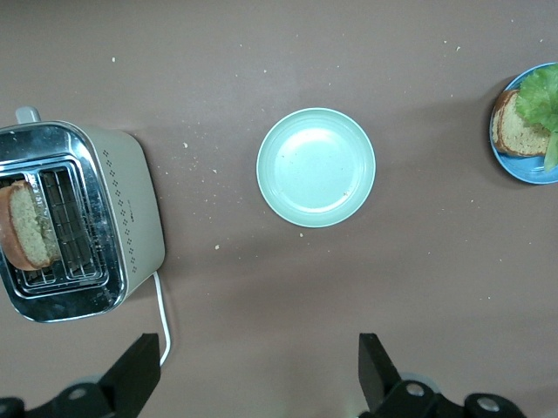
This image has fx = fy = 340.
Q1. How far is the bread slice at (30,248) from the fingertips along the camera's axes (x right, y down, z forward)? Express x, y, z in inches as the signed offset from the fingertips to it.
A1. (-11.1, -0.8, 8.8)

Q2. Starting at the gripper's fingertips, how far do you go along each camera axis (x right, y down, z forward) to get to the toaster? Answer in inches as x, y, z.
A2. (-8.9, -4.3, 9.4)

